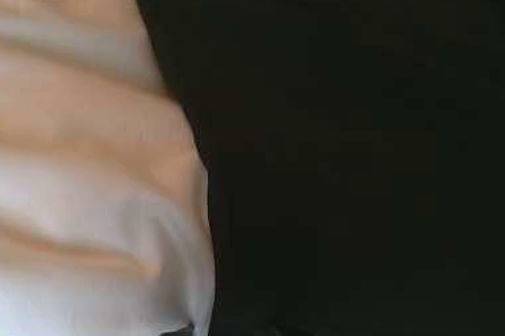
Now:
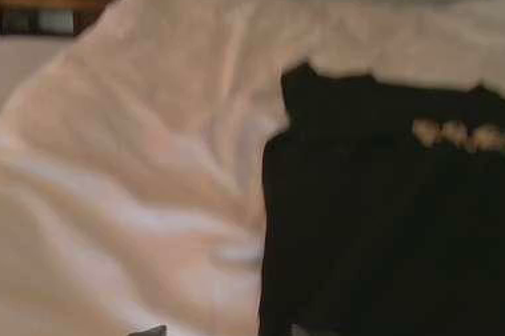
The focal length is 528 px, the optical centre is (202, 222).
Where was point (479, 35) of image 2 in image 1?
out of view
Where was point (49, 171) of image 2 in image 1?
out of view
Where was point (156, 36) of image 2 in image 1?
out of view
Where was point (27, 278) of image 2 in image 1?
out of view
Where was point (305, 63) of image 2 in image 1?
out of view
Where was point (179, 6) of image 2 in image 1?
out of view
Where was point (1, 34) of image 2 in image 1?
out of view
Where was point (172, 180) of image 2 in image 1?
out of view
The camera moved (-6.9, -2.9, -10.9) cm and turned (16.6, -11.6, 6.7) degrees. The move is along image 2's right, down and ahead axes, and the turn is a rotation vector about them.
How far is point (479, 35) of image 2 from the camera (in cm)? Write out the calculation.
Match in image 1: out of view, so can't triangulate
Depth by eye ≈ 119.4 cm
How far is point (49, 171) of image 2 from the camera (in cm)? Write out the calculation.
Match in image 1: out of view, so can't triangulate
Depth by eye ≈ 42.8 cm
